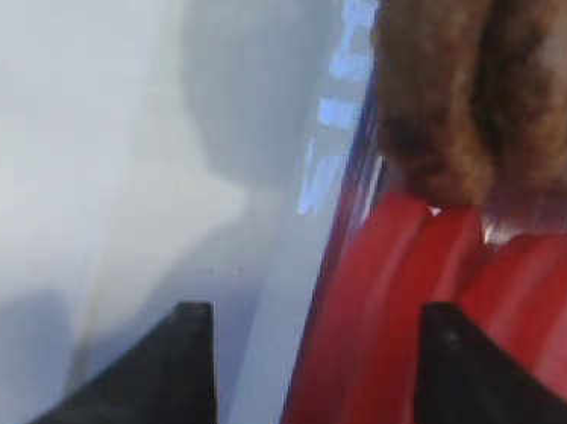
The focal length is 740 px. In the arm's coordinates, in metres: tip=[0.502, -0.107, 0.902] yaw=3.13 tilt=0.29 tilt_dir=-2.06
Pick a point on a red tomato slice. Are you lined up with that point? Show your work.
Red tomato slice: at (358, 288)
Spot straight below the gripper: (317, 355)
Offset right in the image ≈ 0.008 m
Offset up in the image ≈ 0.010 m
Image right, in the arm's axes = (cos(yaw), sin(yaw)) = (cos(3.13), sin(3.13)) = (-1.000, 0.012)
Image up, in the arm's axes = (-sin(yaw), cos(yaw)) = (-0.012, -1.000)
Move = offset right * image right + offset up * image up = 0.008 * (-1.000, 0.012) + 0.010 * (-0.012, -1.000) = (-0.008, -0.010) m
Target = tip + move = (0.502, -0.107) + (-0.008, -0.010) = (0.494, -0.117) m
Length of the move = sqrt((-0.008)^2 + (-0.010)^2) = 0.013 m
Lined up (within 0.02 m)? 0.013 < 0.02, so yes
